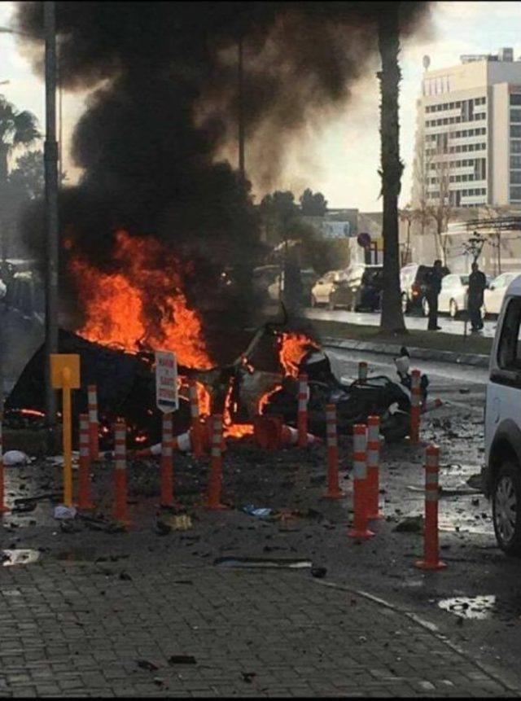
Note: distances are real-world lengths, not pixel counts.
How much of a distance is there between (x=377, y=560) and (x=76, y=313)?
10.8 meters

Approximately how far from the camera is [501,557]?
9609 mm

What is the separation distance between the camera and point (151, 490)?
42.1 feet

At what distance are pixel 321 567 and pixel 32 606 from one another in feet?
6.91

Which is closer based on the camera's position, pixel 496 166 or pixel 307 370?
pixel 307 370

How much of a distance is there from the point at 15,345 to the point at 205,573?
25.7 meters

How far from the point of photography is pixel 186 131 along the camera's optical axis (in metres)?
19.9

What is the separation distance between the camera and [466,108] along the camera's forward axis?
32.5 ft

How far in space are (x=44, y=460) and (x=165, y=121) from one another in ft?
19.8

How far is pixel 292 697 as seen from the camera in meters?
5.63

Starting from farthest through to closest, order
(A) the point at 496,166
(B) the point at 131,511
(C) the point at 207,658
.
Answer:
(A) the point at 496,166
(B) the point at 131,511
(C) the point at 207,658

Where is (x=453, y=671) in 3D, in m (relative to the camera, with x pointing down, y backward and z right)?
(1.30, -6.18, 0.78)

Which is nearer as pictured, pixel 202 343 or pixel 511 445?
pixel 511 445

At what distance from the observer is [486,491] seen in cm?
1003

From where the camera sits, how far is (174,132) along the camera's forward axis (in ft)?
66.2

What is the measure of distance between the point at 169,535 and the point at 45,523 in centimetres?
110

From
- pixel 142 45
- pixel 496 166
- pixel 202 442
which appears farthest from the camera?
pixel 496 166

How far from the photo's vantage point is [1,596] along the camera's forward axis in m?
7.86

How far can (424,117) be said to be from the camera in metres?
9.90

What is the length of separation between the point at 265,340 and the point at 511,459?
9019 millimetres

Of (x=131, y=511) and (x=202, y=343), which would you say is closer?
(x=131, y=511)

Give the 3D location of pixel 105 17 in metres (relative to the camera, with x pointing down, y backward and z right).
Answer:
(-0.56, -2.55, -0.26)

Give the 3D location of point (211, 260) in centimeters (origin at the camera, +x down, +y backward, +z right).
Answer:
(-123, -2066, -67)
